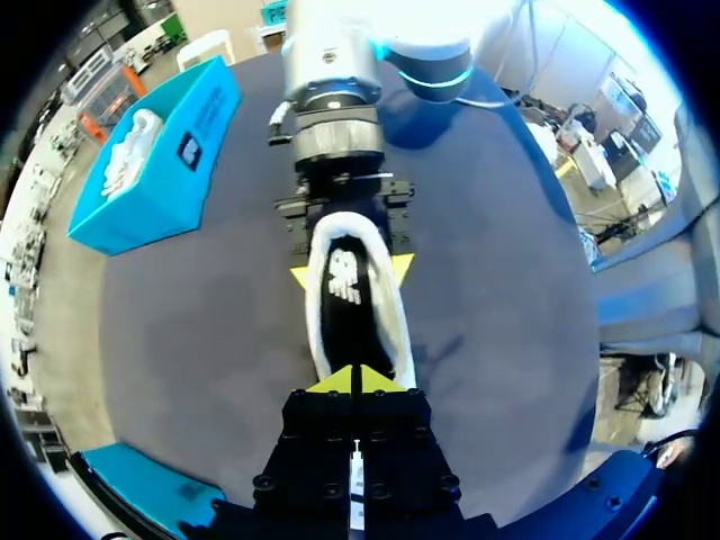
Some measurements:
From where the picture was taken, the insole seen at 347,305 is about 23.3 cm away.
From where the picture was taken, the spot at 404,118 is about 34.3 cm away.
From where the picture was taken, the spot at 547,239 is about 28.2 cm away.
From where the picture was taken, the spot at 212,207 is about 31.1 cm away.
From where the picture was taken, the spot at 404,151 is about 32.3 cm away.
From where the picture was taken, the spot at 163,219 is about 25.0 cm away.
